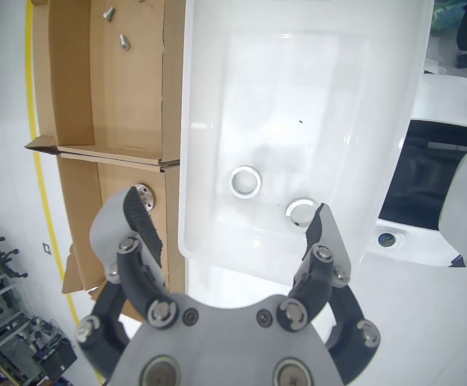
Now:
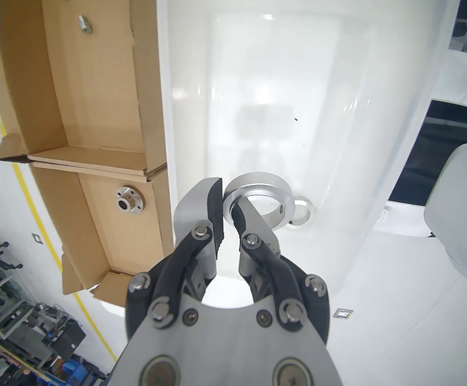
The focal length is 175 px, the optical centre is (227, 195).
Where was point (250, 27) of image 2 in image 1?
[260, 45]
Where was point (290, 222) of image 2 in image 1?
[296, 223]
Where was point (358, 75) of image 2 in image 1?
[356, 82]
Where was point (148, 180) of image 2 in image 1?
[161, 170]
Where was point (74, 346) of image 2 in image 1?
[63, 368]
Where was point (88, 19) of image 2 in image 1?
[127, 38]
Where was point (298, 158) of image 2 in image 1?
[303, 158]
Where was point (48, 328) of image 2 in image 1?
[41, 344]
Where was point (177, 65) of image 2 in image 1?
[197, 76]
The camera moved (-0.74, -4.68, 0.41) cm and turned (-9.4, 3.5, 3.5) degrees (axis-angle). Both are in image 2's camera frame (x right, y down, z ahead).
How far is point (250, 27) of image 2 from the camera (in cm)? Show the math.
In image 1: (260, 45)
Lens distortion: too large to triangulate
Depth by eye ≈ 18.1 cm
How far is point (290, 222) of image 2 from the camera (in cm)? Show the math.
In image 1: (296, 223)
Lens distortion: small
Corrected for the turn = (296, 223) rotated by (9.4, -3.5, -3.5) degrees = (284, 190)
Parallax in y = 190 - 222 = -32 px
Pixels from centre = 190 - 195 = -5 px
Depth = (focal length × move down - pixels from centre × move ahead) / parallax = (175 × (-4.68) - (-5) × 0.41) / (-32) = (-819 - (-2.05)) / (-32) = -816.95 / (-32) = 25.5 cm
